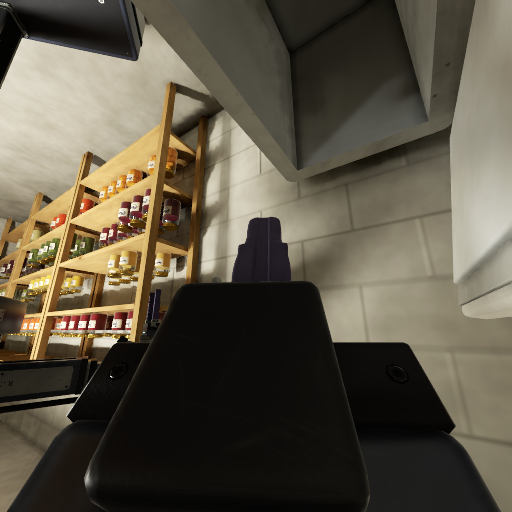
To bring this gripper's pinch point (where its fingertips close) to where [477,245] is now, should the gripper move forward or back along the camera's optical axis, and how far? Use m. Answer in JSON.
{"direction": "forward", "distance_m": 0.168}

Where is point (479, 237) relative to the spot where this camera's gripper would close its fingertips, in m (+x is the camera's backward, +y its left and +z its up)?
(-0.158, -0.304, 0.006)

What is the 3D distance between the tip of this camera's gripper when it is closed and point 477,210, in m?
0.358

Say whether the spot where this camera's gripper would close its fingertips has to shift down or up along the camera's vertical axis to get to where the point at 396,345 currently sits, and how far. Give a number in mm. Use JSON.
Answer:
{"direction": "down", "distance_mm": 43}

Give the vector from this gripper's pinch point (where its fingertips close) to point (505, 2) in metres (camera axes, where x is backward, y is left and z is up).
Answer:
(-0.069, -0.245, 0.235)

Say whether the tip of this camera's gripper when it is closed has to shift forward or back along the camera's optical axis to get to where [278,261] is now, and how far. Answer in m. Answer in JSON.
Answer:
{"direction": "back", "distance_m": 0.054}

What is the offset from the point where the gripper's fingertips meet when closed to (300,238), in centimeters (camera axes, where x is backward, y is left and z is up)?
(-80.5, -17.8, 5.3)

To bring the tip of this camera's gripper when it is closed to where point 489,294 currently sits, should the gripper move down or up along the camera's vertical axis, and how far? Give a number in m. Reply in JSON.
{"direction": "down", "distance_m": 0.078}

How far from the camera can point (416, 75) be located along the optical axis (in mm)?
706

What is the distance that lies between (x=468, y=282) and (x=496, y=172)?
28.8cm

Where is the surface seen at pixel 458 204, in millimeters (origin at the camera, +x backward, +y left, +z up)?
(-484, -418, 106)

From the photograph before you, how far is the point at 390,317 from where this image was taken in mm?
733

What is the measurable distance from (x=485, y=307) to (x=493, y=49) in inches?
14.07

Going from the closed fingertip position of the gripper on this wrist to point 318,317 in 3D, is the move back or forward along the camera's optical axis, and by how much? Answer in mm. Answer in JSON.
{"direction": "back", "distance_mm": 126}

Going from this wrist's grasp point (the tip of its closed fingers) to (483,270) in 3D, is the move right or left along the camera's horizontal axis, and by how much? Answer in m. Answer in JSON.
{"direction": "right", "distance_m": 0.342}

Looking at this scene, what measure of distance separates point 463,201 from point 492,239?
0.210m

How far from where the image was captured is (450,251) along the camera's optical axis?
0.692m

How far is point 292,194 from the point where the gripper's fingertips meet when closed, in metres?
0.930

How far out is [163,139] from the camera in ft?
3.978

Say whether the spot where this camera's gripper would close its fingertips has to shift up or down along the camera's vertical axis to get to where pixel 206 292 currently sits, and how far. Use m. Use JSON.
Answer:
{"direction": "down", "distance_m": 0.028}
